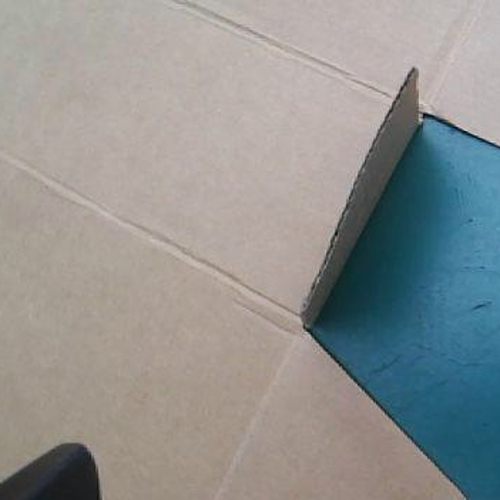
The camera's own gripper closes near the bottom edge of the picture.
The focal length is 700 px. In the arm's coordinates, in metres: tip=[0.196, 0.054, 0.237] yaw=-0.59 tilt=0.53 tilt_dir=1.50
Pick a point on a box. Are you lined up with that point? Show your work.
Box: pixel (93, 214)
Spot straight below the gripper: (447, 429)
Offset right in the picture ~ -0.160 m
Offset up in the picture ~ 0.089 m
Picture right, in the arm's axes = (cos(yaw), sin(yaw)) = (cos(-0.59), sin(-0.59)) = (0.831, -0.556)
Picture up, in the arm's axes = (-sin(yaw), cos(yaw)) = (0.556, 0.831)
Move = offset right * picture right + offset up * picture up = -0.160 * (0.831, -0.556) + 0.089 * (0.556, 0.831) = (-0.083, 0.163) m
New position = tip + move = (0.196, 0.054) + (-0.083, 0.163) = (0.113, 0.217) m
Length of the move = sqrt((-0.083)**2 + 0.163**2) = 0.183 m
Lined up (within 0.02 m)? 0.183 >= 0.02, so no
